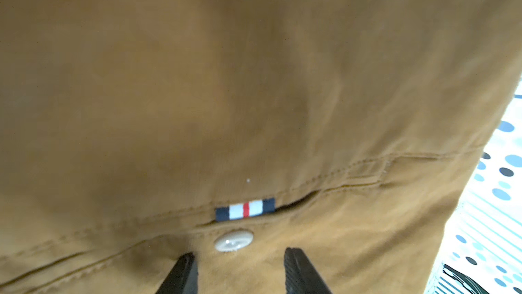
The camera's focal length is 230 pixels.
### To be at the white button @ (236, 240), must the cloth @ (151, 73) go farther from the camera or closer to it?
Farther

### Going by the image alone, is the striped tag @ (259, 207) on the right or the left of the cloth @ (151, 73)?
Right

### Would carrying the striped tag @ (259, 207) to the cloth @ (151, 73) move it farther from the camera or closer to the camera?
Closer

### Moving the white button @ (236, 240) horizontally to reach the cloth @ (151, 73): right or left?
Left

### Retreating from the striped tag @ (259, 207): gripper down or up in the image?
Down

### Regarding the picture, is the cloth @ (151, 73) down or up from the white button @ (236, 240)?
Up

